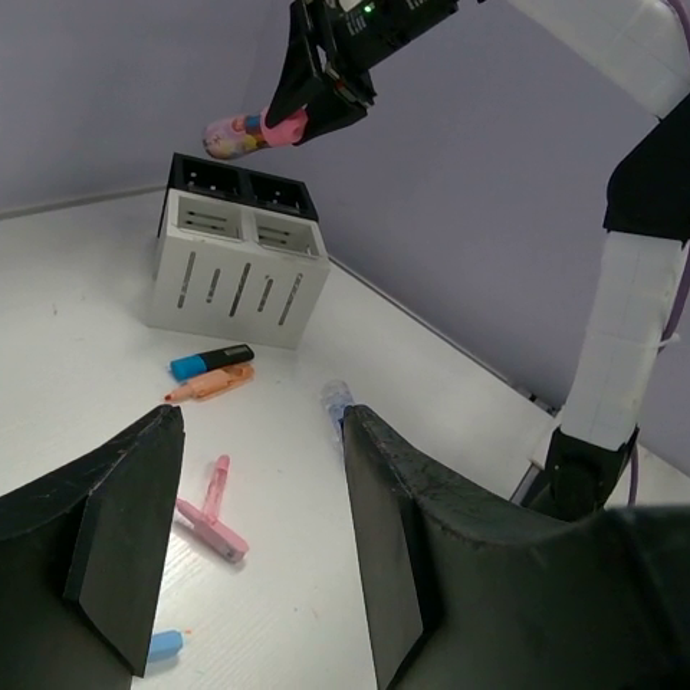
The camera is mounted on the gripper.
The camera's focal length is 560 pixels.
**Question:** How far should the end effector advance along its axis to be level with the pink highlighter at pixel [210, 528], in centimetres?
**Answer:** About 10.0 centimetres, forward only.

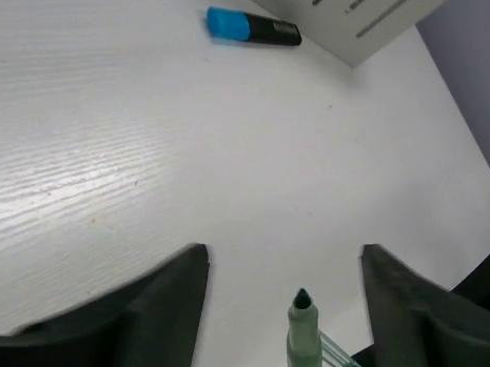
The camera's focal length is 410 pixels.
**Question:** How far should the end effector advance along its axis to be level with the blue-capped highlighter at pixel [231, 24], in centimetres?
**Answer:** About 25.4 centimetres, forward only.

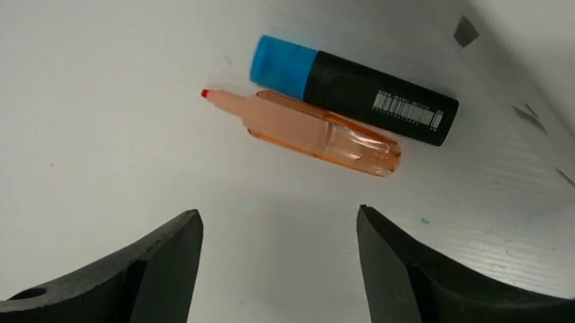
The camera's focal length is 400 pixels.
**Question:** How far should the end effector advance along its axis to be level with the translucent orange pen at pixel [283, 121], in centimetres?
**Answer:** About 7.3 centimetres, forward only.

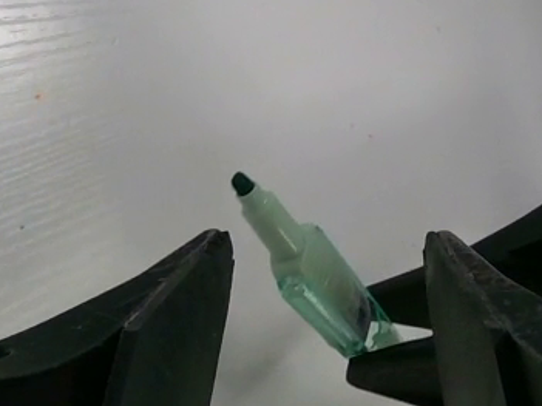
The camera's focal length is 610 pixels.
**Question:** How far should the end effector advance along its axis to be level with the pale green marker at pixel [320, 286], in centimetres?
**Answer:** About 0.8 centimetres, forward only.

